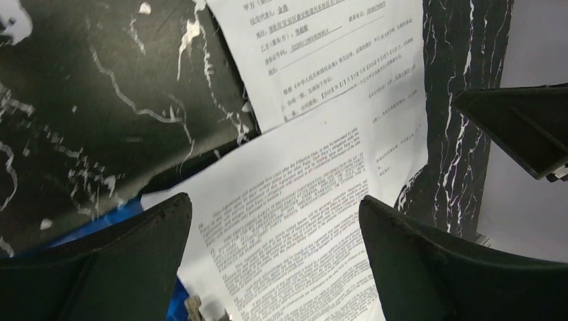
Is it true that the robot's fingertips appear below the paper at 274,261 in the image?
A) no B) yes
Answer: A)
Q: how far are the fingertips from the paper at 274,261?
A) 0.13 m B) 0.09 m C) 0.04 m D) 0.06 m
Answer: A)
